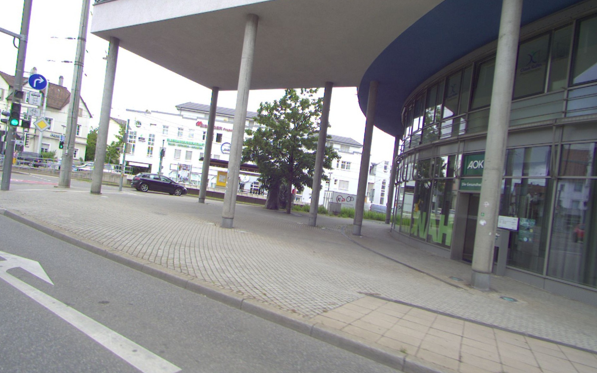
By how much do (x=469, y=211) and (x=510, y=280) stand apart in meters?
2.98

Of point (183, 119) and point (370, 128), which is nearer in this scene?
point (370, 128)

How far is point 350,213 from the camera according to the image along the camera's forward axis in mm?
31437

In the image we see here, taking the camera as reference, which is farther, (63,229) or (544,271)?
(544,271)

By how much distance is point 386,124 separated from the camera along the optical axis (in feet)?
83.4

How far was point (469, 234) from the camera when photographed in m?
13.8

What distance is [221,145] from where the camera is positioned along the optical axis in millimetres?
53920

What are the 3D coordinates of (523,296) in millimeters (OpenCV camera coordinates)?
(4910, 2328, 7863)

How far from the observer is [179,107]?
54.2 m

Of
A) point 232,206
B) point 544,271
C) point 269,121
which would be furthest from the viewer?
point 269,121

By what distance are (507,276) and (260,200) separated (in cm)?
3075

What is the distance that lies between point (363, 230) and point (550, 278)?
1050 centimetres

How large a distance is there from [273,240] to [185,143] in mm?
46451

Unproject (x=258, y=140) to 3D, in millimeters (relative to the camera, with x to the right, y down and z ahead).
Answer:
(-2739, -2947, 23485)

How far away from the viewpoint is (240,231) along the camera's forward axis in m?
11.1

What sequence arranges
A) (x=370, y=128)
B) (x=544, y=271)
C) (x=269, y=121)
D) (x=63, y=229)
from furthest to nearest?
(x=269, y=121) > (x=370, y=128) > (x=544, y=271) > (x=63, y=229)

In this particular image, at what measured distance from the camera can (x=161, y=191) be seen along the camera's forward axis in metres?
26.5

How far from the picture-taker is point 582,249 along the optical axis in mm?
8798

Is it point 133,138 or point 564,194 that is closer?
point 564,194

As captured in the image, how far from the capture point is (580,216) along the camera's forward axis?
8.98 m

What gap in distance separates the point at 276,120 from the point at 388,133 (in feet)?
30.7

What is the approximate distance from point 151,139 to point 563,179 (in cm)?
5276

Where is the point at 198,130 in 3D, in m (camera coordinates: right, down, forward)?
(-15.52, -8.33, 53.45)
